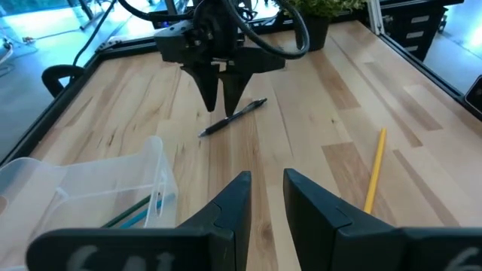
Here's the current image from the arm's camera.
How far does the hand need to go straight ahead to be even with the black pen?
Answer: approximately 13 in
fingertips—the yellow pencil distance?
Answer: approximately 10 in
